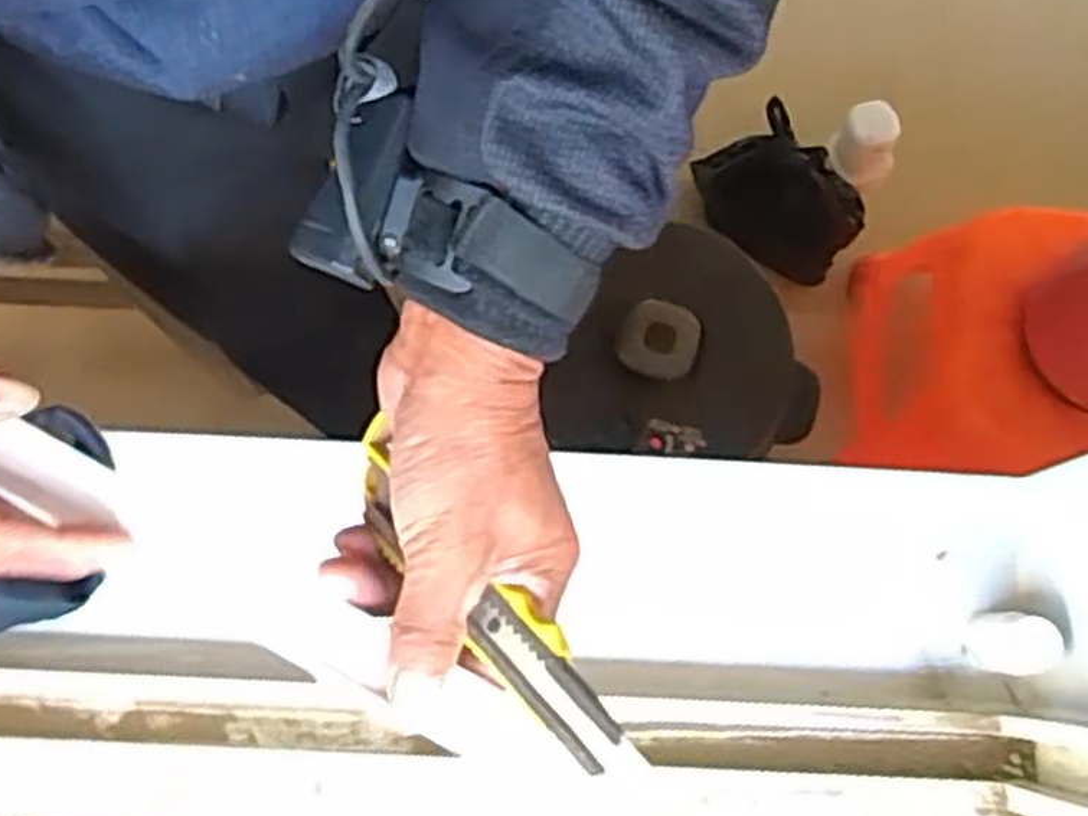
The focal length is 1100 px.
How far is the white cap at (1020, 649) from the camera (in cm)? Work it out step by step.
Opposite edges: (962, 646), (1066, 646)
Actual span ≈ 4.7 cm
Apparent span = 1066 - 962 = 104 px
Depth = focal length * actual span / apparent span = 1100 * 4.7 / 104 = 49.7 cm
